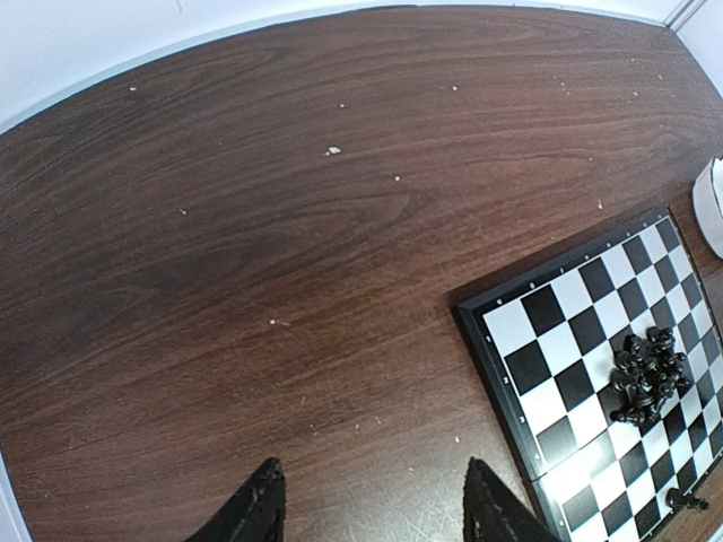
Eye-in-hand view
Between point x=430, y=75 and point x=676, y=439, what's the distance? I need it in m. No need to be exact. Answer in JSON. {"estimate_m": 0.42}
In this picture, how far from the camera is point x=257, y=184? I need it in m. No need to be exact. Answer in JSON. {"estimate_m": 0.27}
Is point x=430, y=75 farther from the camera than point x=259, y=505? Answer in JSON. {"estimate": true}
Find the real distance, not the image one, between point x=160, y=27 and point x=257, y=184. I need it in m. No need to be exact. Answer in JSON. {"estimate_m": 0.23}
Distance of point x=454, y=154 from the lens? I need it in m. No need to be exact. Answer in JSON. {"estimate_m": 0.30}
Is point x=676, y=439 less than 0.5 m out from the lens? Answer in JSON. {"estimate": true}
